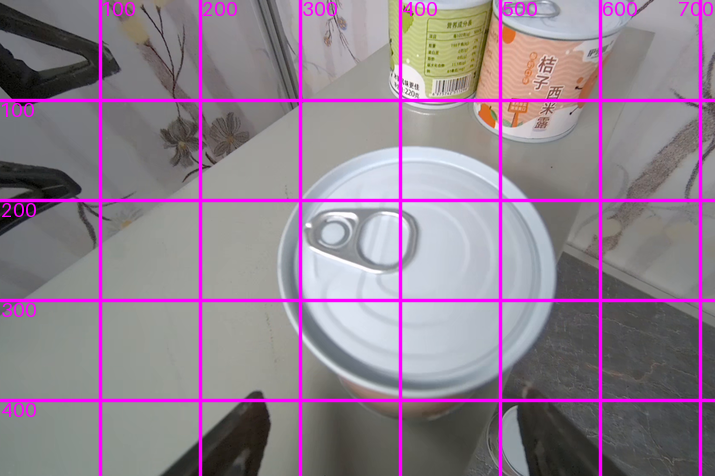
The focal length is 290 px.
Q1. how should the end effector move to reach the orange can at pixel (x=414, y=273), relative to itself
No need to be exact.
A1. 1 centimetre to the right, 4 centimetres up and 1 centimetre forward.

